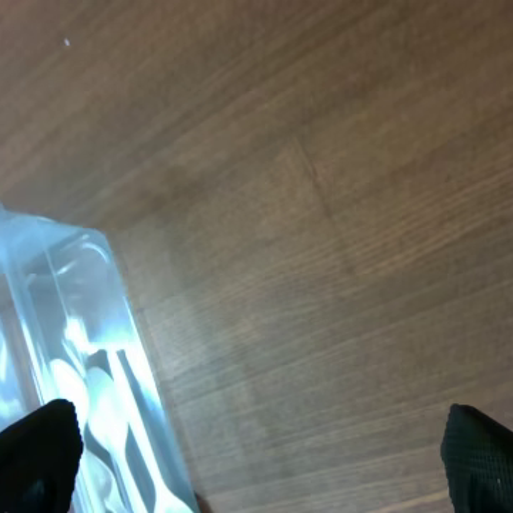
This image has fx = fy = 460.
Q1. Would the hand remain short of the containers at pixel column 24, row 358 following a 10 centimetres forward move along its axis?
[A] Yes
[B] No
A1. [A] Yes

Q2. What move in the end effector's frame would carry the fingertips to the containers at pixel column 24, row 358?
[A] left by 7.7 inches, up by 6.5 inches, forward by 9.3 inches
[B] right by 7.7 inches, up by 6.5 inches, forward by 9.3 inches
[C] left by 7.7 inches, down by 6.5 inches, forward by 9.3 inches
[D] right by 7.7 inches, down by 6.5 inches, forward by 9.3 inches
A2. [C] left by 7.7 inches, down by 6.5 inches, forward by 9.3 inches

